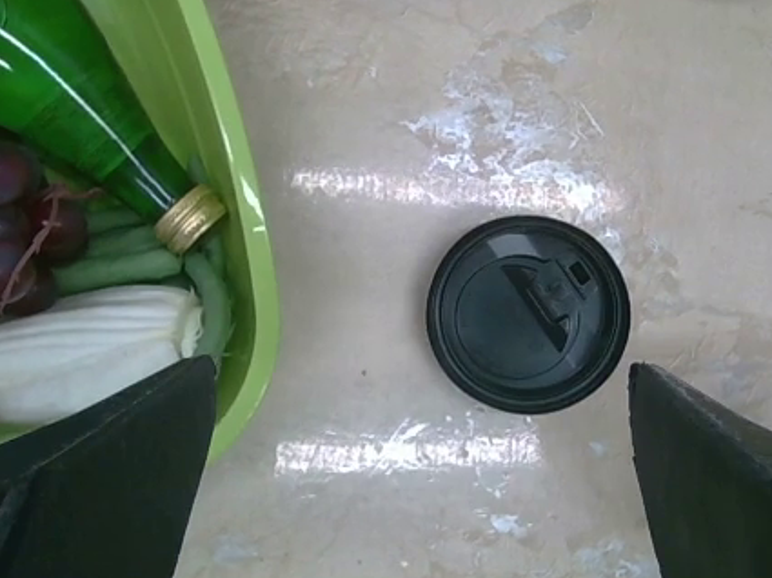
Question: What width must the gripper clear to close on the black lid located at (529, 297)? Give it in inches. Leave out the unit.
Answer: 3.8

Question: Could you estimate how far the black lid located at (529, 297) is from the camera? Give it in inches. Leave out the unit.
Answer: 13.3

